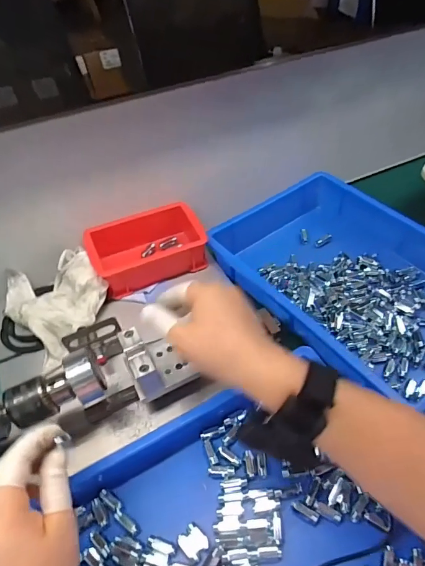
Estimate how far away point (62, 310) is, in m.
0.476
